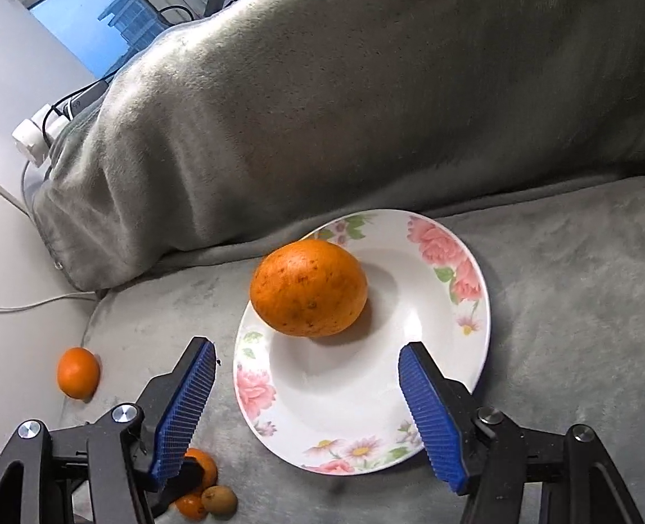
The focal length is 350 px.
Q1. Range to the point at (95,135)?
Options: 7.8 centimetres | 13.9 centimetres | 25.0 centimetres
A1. 25.0 centimetres

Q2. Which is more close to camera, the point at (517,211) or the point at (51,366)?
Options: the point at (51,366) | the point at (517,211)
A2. the point at (517,211)

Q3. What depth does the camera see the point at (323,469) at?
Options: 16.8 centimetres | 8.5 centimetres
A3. 16.8 centimetres

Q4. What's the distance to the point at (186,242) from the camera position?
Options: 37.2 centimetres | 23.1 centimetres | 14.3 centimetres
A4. 37.2 centimetres

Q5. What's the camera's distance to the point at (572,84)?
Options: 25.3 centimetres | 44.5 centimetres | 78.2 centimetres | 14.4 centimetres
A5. 14.4 centimetres

